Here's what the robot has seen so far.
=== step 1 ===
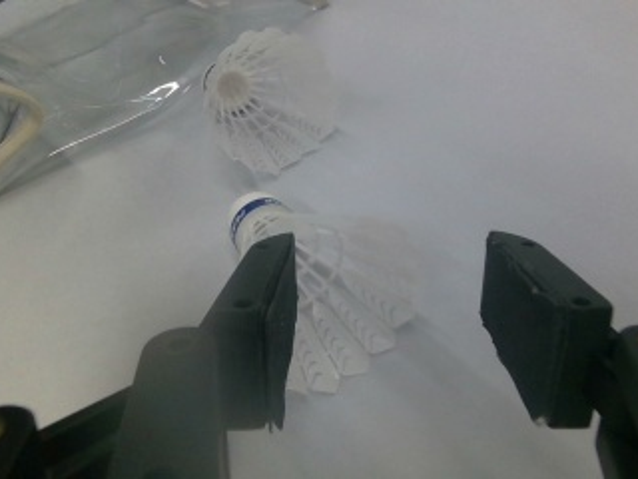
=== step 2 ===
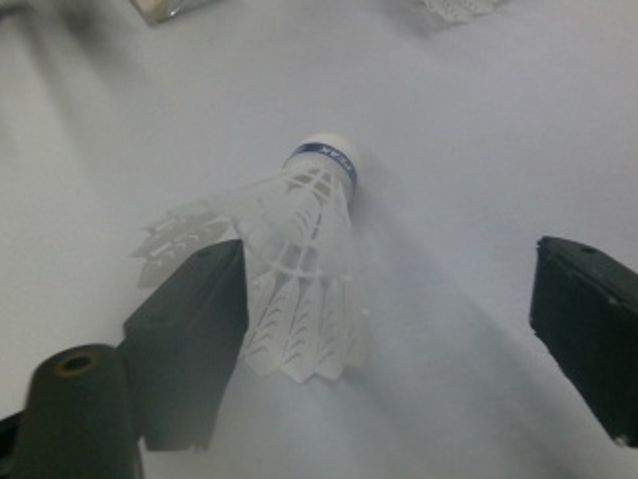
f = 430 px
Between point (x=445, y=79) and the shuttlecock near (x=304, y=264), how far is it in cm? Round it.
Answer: 11
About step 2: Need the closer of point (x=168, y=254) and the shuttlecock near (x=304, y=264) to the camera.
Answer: shuttlecock near (x=304, y=264)
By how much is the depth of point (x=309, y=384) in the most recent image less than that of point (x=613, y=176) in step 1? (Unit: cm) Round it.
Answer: 4
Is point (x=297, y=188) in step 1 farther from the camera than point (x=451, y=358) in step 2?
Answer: yes
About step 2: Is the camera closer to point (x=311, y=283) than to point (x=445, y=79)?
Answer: yes
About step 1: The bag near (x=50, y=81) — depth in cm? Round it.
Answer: 32
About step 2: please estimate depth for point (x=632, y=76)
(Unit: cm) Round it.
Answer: 16
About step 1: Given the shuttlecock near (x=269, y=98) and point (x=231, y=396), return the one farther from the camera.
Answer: shuttlecock near (x=269, y=98)
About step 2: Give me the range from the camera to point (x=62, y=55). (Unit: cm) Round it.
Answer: 28
